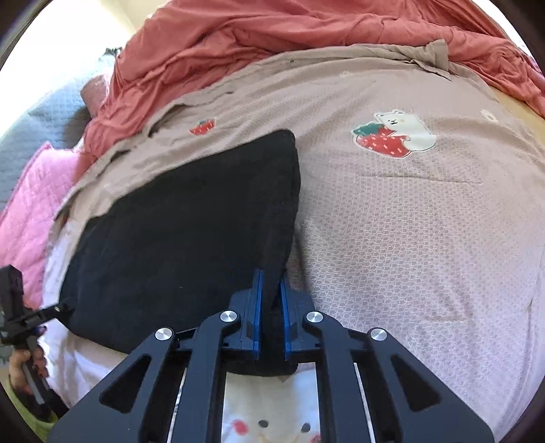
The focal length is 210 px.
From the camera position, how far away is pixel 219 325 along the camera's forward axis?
0.237ft

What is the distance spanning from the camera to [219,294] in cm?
14.9

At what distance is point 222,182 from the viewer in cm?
20.9

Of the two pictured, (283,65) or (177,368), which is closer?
(177,368)

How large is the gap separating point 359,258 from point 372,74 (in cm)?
34.4

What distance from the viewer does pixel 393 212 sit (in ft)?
0.485

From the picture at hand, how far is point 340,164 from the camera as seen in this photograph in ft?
0.633

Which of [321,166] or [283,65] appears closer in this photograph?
[321,166]

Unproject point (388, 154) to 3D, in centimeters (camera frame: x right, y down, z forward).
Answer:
(11.7, -7.0, 17.6)

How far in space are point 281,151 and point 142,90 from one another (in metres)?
0.515

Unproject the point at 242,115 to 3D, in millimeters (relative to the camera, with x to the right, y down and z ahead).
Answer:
(-46, -175, 304)

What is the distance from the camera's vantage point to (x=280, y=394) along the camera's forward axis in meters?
0.106

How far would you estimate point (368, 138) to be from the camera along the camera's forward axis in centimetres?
19.5

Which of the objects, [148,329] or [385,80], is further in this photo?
[385,80]

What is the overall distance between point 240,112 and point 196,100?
181mm

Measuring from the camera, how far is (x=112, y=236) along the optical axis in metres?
0.237

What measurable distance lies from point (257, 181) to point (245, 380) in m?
0.167

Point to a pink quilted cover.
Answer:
[31, 204]
